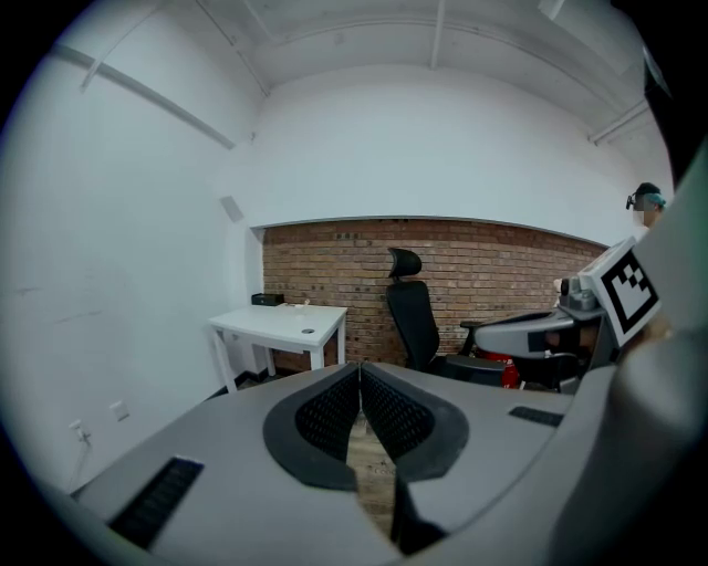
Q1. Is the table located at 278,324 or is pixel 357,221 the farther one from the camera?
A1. pixel 357,221

